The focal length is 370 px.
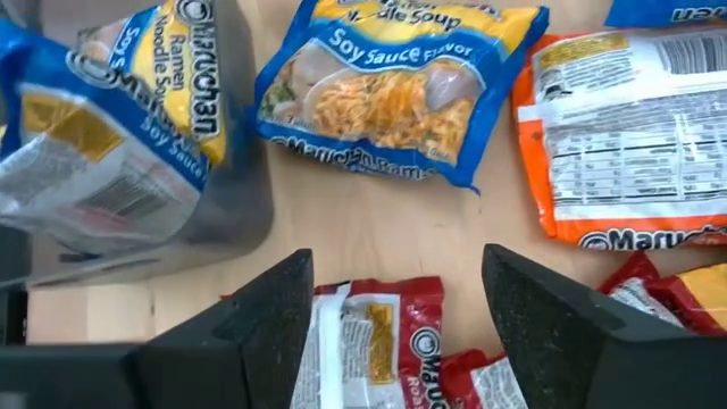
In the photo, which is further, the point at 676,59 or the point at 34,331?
the point at 34,331

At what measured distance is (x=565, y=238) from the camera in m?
0.17

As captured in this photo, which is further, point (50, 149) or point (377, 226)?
point (377, 226)

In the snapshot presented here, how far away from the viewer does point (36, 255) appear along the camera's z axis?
25.1 centimetres

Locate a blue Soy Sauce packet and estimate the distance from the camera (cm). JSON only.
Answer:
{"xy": [397, 78], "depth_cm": 18.4}

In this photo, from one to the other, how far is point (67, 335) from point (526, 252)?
0.923 feet

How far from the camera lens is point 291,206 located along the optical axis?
0.22 m

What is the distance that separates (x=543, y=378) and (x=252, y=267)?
17.3 cm

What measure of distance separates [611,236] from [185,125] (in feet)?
0.71

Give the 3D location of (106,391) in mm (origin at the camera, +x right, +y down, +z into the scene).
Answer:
(-25, 18, 35)

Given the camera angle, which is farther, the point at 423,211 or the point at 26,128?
the point at 423,211

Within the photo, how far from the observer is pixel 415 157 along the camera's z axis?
177 mm

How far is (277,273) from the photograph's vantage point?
0.09 meters

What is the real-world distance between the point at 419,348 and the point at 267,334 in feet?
0.42

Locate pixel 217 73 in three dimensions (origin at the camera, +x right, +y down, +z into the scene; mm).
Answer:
(-81, -74, 205)

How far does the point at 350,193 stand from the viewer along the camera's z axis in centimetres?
21.6

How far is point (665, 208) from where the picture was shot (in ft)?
0.52

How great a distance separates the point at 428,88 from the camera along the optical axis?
0.17 metres
